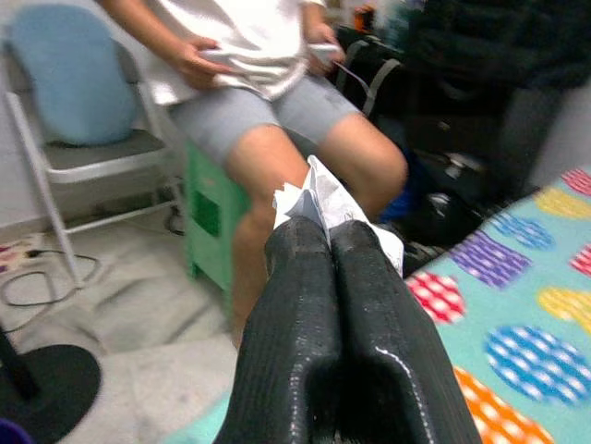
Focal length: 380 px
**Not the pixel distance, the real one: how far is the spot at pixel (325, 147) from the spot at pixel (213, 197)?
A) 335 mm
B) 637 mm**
A

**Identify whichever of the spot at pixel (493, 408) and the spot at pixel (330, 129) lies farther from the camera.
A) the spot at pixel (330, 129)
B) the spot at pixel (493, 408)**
A

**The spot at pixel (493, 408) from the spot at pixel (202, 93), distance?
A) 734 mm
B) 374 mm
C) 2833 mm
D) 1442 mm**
A

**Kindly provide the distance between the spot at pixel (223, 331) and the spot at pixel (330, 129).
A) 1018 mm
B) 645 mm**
B

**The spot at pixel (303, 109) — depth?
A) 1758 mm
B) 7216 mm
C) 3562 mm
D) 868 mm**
D

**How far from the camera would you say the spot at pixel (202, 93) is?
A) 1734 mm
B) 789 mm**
B

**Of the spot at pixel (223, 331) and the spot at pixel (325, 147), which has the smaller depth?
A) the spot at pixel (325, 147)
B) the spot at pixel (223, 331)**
A

